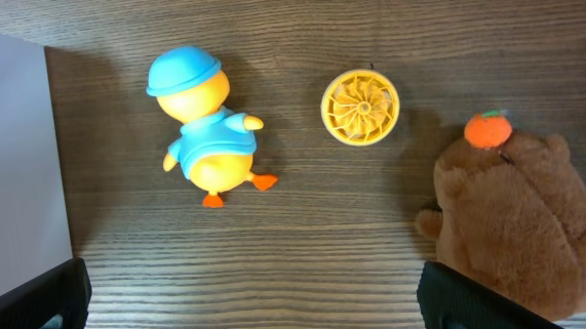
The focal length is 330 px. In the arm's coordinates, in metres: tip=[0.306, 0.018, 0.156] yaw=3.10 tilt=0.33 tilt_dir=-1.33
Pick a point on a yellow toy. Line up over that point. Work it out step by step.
Yellow toy: at (212, 150)
Spot straight below the gripper: (277, 175)
Error right in the image ~ -0.041 m
Error up in the image ~ 0.022 m
Image right, in the arm's axes = (cos(yaw), sin(yaw)) = (cos(3.10), sin(3.10)) = (-0.999, 0.042)
Image up, in the arm's axes = (-sin(yaw), cos(yaw)) = (-0.042, -0.999)
Move = error right * image right + error up * image up = -0.041 * (-0.999, 0.042) + 0.022 * (-0.042, -0.999) = (0.040, -0.024) m
Target = tip + move = (0.306, 0.018) + (0.040, -0.024) = (0.346, -0.006) m
Distance to move = sqrt(0.040**2 + (-0.024)**2) = 0.047 m
Lined up before the move (within 0.02 m)? 0.047 >= 0.02, so no
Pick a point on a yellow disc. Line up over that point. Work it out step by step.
Yellow disc: at (360, 105)
Spot straight below the gripper: (277, 175)
Error right in the image ~ 0.054 m
Error up in the image ~ 0.052 m
Image right, in the arm's axes = (cos(yaw), sin(yaw)) = (cos(3.10), sin(3.10)) = (-0.999, 0.042)
Image up, in the arm's axes = (-sin(yaw), cos(yaw)) = (-0.042, -0.999)
Move = error right * image right + error up * image up = 0.054 * (-0.999, 0.042) + 0.052 * (-0.042, -0.999) = (-0.056, -0.050) m
Target = tip + move = (0.306, 0.018) + (-0.056, -0.050) = (0.250, -0.032) m
Distance to move = sqrt((-0.056)**2 + (-0.050)**2) = 0.075 m
Lined up before the move (within 0.02 m)? 0.075 >= 0.02, so no
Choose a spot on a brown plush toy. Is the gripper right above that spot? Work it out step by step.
Brown plush toy: at (507, 228)
Spot straight below the gripper: (277, 175)
Error right in the image ~ 0.126 m
Error up in the image ~ -0.014 m
Image right, in the arm's axes = (cos(yaw), sin(yaw)) = (cos(3.10), sin(3.10)) = (-0.999, 0.042)
Image up, in the arm's axes = (-sin(yaw), cos(yaw)) = (-0.042, -0.999)
Move = error right * image right + error up * image up = 0.126 * (-0.999, 0.042) + (-0.014) * (-0.042, -0.999) = (-0.125, 0.019) m
Target = tip + move = (0.306, 0.018) + (-0.125, 0.019) = (0.181, 0.037) m
Distance to move = sqrt((-0.125)**2 + 0.019**2) = 0.126 m
Lined up (within 0.02 m)? 0.126 >= 0.02, so no
